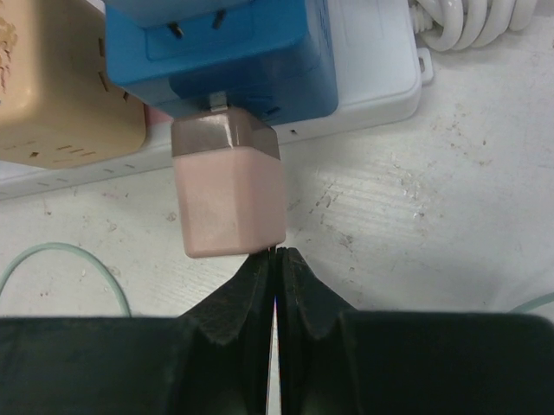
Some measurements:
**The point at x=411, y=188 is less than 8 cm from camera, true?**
No

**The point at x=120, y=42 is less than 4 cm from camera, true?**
No

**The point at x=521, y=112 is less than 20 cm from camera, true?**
Yes

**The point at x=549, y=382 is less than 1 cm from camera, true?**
No

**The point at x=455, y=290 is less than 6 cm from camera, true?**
No

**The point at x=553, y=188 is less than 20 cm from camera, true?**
Yes

